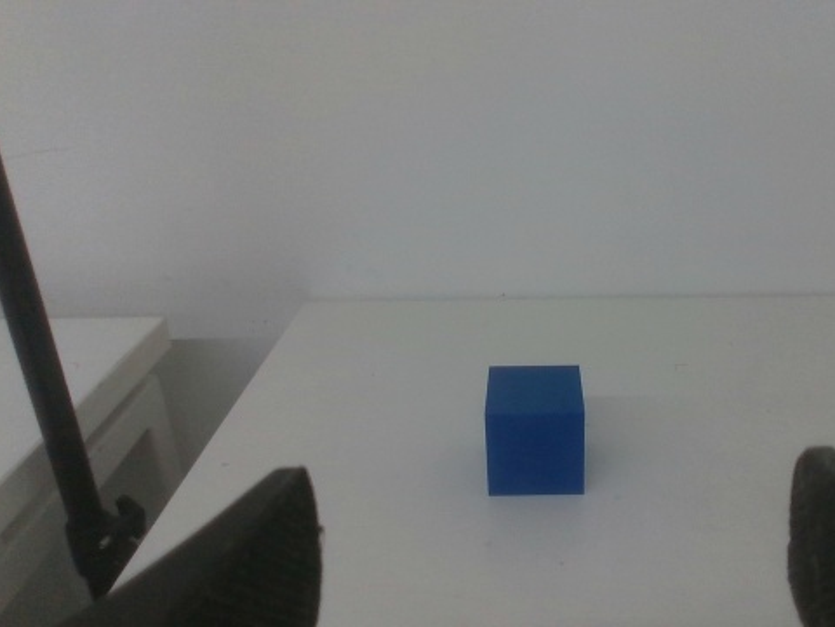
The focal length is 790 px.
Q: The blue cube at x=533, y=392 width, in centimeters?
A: That'd be about 5.0 cm.
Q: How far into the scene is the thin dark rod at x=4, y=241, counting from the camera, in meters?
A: Roughly 0.399 m.
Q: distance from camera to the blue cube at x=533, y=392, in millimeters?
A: Roughly 418 mm from the viewpoint.
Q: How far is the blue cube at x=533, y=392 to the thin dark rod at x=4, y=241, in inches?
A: Around 11.0 in, point to point.
